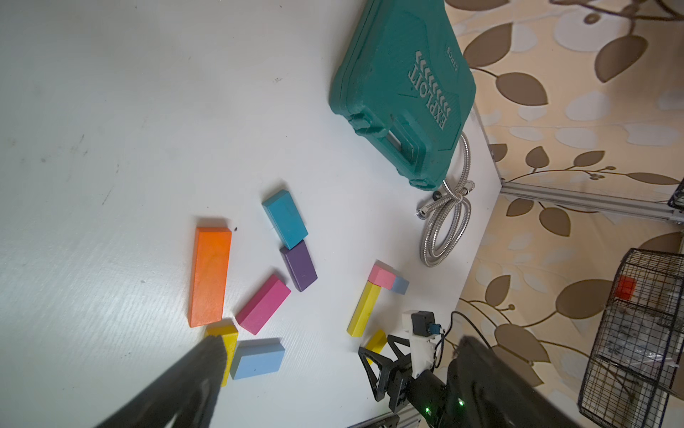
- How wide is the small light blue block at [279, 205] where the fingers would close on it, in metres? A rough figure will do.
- Something like 0.03 m.
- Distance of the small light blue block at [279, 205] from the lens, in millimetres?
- Roughly 259 mm from the viewpoint.
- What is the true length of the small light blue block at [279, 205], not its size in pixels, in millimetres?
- It measures roughly 62 mm.
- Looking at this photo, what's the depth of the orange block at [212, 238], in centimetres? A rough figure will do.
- Roughly 22 cm from the viewpoint.
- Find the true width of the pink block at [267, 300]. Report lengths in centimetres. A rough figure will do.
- Around 3 cm, I'd say.
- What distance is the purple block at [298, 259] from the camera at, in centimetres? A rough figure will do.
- 29 cm from the camera.
